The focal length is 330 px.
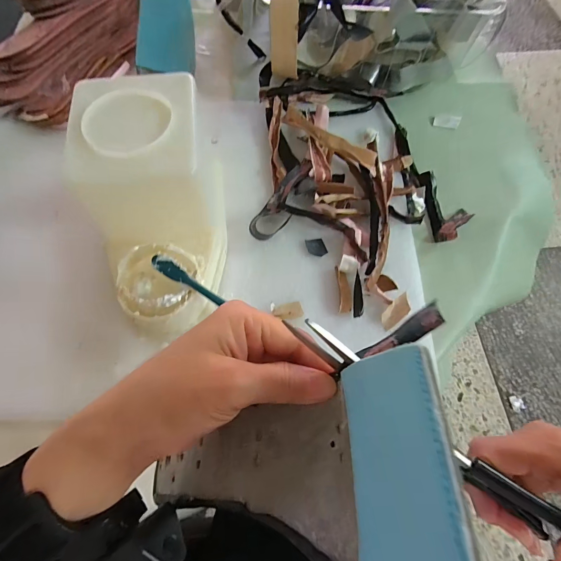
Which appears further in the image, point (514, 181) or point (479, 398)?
point (479, 398)

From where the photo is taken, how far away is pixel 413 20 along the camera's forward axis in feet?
1.200

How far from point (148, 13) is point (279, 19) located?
19.4cm

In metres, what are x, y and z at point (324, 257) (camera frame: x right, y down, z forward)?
(0.044, -0.023, 0.332)

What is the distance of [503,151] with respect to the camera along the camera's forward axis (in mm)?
411

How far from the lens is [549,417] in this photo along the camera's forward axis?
93.0 cm

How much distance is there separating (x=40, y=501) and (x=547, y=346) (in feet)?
4.139

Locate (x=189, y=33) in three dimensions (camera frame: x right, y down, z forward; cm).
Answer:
(-11.4, -31.0, 42.1)

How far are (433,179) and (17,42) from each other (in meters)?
0.505

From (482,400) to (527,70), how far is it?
60.32 inches

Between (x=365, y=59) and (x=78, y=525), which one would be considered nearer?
(x=78, y=525)

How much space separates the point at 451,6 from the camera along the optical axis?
0.356 metres

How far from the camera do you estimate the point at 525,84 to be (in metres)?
1.495

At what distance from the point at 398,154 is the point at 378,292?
181 millimetres

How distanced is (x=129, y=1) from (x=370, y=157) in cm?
42.2

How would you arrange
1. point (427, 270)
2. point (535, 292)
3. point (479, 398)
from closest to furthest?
point (427, 270), point (479, 398), point (535, 292)

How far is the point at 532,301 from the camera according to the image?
1.072 meters

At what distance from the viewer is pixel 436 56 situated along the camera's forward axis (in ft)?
1.311

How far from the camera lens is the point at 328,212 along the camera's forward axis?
340mm

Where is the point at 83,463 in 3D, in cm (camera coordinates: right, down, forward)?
(-9.2, 8.6, 15.7)

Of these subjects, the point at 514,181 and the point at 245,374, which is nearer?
the point at 245,374

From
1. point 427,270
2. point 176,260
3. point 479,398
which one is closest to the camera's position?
point 176,260

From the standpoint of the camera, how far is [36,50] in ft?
1.269
